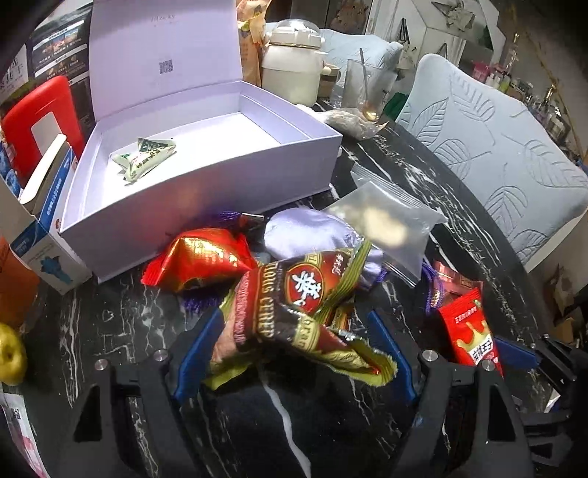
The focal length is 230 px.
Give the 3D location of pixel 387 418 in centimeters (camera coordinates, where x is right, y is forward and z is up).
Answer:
(5.8, 10.0, -10.4)

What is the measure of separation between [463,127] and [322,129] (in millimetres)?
357

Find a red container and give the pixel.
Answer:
[40,121]

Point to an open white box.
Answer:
(206,162)

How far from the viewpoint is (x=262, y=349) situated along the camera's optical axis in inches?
3.44

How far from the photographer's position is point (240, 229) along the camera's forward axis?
0.480 ft

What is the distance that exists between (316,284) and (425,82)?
516mm

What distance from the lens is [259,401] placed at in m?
0.10

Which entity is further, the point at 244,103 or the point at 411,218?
the point at 244,103

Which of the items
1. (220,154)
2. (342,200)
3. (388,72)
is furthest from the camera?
(388,72)

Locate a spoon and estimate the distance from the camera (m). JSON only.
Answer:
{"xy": [364, 88], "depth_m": 0.283}

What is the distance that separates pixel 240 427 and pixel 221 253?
0.10 meters

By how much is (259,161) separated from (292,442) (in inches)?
6.88

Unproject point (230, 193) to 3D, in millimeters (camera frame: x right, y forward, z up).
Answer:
(-43, 150, 38)

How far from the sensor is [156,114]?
0.23 m

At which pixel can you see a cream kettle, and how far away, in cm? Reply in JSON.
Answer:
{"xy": [290, 70], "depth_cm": 25.4}

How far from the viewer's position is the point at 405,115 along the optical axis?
0.39 meters

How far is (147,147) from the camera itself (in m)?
0.20

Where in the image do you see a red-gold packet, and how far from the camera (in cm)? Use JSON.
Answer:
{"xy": [199, 261], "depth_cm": 11.7}

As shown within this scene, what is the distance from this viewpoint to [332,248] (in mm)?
125

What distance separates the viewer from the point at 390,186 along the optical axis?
0.523 feet

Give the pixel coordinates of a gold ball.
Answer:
[11, 353]

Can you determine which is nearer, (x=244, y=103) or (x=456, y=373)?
(x=456, y=373)
